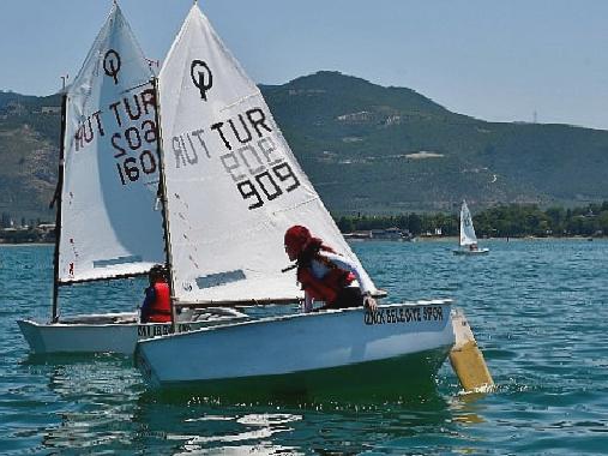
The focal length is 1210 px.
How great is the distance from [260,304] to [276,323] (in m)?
2.64

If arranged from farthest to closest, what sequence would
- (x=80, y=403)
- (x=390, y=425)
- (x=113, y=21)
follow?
1. (x=113, y=21)
2. (x=80, y=403)
3. (x=390, y=425)

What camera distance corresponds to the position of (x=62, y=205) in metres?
27.6

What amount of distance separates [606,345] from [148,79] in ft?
38.5

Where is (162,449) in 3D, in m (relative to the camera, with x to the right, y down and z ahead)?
(-1.85, 2.90, 15.81)

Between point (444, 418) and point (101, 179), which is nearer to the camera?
point (444, 418)

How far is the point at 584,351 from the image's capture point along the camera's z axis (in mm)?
25952

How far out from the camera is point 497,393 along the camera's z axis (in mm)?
19752

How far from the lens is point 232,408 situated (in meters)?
18.3

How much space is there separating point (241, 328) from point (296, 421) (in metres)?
1.69

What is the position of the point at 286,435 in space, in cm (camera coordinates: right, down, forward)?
(-24, 280, 1637)

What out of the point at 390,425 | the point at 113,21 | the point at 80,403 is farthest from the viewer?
the point at 113,21

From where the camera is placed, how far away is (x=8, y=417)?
18731 millimetres

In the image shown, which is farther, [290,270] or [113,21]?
[113,21]

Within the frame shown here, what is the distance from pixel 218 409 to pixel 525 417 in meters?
4.57

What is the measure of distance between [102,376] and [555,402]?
9.18m

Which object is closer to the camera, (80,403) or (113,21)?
(80,403)

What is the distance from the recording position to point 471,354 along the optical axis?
65.0 feet

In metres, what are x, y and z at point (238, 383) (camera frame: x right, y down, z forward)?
(-1.00, 2.36, 18.36)

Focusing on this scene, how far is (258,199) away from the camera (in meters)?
20.4

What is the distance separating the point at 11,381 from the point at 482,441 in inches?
425

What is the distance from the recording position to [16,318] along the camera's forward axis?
39925 mm

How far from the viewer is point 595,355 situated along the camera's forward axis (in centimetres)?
2489
